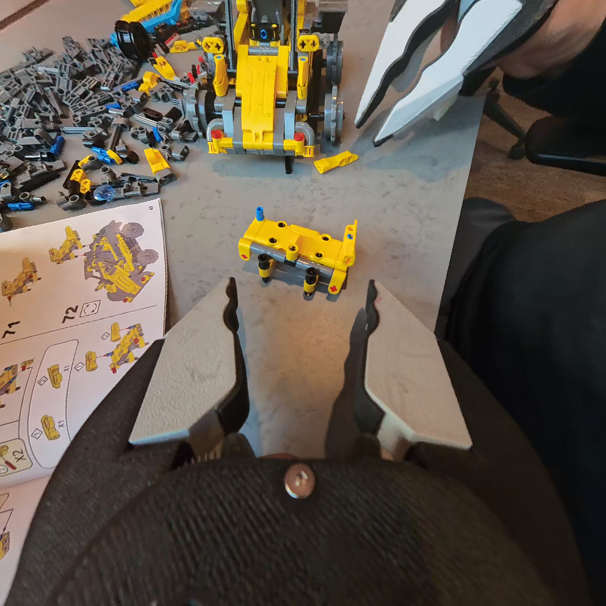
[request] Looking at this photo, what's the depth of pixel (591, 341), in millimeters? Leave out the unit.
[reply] 138
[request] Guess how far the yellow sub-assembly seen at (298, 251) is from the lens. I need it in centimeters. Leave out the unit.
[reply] 15.8
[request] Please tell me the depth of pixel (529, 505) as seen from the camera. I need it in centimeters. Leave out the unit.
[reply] 5.0
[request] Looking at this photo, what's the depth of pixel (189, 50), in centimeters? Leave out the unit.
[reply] 29.8
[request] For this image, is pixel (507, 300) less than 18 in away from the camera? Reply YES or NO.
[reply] YES
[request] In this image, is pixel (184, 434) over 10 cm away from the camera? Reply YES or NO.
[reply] NO
